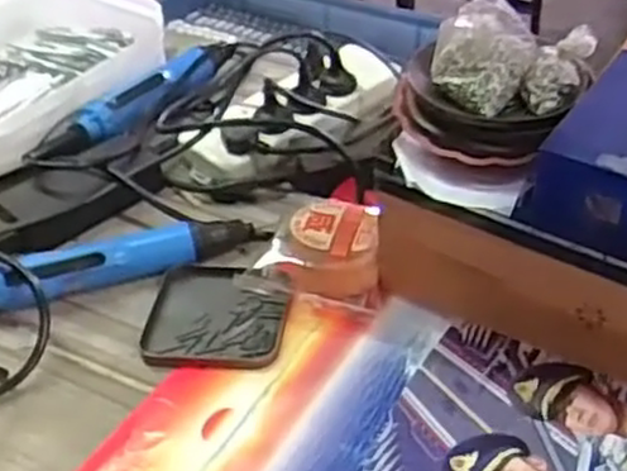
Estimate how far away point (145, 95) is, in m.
0.802
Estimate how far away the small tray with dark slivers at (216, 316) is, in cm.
67.1
